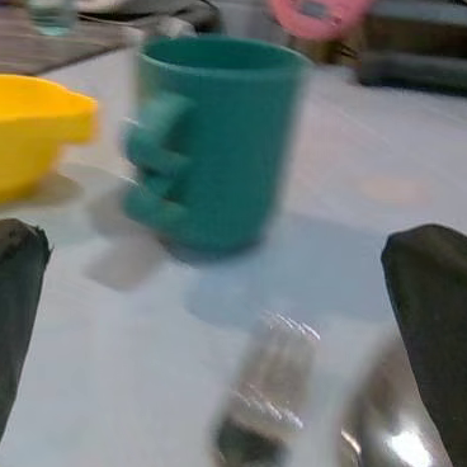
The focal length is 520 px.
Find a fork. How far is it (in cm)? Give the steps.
Location: (262, 418)
Edge pixels: (225, 411), (291, 438)
Apparent span = √((291 − 225)² + (438 − 411)²) = 71 px
Real span ≈ 2.2 cm
Distance = focal length × real span ÷ apparent span = 520 × 2.2 ÷ 71 = 16.1 cm
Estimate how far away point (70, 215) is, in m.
0.290
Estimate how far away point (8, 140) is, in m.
0.260
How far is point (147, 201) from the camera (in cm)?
21.3
